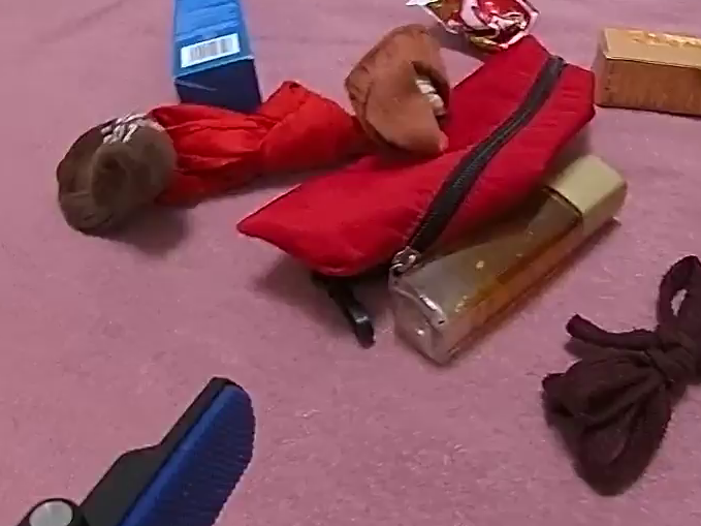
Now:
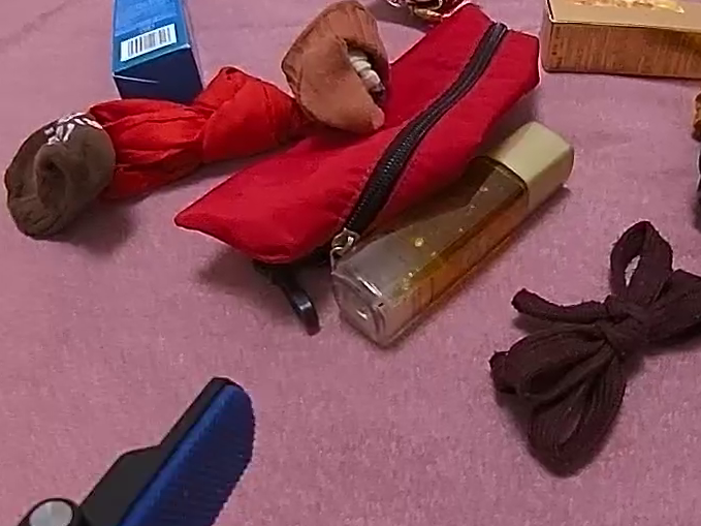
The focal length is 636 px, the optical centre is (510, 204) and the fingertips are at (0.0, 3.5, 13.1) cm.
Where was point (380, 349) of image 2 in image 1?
[435, 365]
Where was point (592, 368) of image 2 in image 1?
[641, 393]
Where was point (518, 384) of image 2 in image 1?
[572, 405]
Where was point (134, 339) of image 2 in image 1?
[186, 338]
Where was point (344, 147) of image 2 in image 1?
[408, 167]
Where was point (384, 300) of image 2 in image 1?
[444, 317]
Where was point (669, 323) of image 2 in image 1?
out of view
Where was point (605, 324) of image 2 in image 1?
[655, 351]
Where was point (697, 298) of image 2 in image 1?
out of view
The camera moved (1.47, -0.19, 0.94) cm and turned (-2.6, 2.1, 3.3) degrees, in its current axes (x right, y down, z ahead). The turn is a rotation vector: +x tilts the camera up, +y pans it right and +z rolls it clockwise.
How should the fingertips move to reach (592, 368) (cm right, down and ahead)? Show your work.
Same point in image 1: (641, 393)
Lens distortion: too large to triangulate
Depth by eye ≈ 21.0 cm
Right of the camera ≈ 2.8 cm
Down from the camera ≈ 5.6 cm
From the fingertips = (right, down, depth) − fingertips = (2.8, 5.6, 21.0) − (0.0, 3.5, 13.1) = (2.8, 2.1, 7.9) cm
Would the fingertips close on that exact spot? no
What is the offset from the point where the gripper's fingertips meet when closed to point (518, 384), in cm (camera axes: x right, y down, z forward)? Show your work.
Same point in image 1: (572, 405)
Lens distortion: too large to triangulate
Depth by eye ≈ 19.9 cm
Right of the camera ≈ 0.3 cm
Down from the camera ≈ 5.8 cm
From the fingertips = (right, down, depth) − fingertips = (0.3, 5.8, 19.9) − (0.0, 3.5, 13.1) = (0.3, 2.3, 6.8) cm
Would the fingertips close on that exact spot? no
